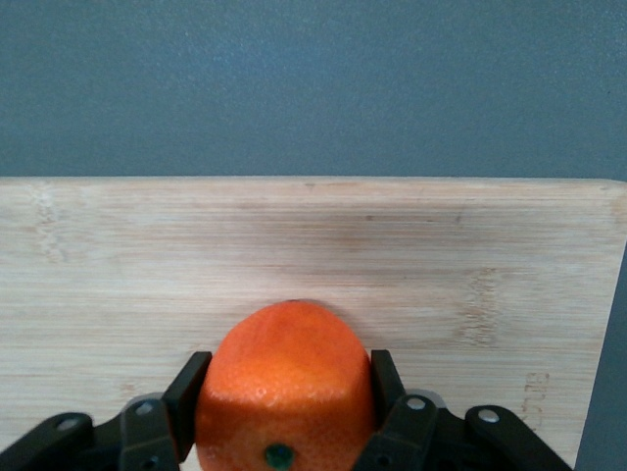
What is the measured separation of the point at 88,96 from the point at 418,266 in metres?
0.154

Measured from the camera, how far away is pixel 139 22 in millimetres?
148

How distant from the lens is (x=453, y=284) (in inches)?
6.19

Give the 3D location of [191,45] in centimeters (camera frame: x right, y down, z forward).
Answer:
(-5.0, -7.7, 15.0)

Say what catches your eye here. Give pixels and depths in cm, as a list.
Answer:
- orange (283, 387): 11.9 cm

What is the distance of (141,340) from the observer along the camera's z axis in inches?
6.70

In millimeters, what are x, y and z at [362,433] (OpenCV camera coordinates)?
(15, 64, 124)

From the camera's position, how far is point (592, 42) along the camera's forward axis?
0.146m

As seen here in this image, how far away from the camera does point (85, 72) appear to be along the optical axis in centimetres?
15.4

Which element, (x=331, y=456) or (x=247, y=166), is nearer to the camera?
(x=331, y=456)

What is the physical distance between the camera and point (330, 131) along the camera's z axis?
15.7 cm

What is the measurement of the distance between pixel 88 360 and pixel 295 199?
0.123 metres

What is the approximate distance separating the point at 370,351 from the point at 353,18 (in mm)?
137

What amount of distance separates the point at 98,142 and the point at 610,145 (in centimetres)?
21.5

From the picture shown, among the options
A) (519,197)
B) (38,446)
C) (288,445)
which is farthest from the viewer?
(519,197)

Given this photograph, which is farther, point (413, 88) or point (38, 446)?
point (413, 88)

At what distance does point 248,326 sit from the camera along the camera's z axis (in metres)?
0.143

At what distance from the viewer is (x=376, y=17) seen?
0.477 feet
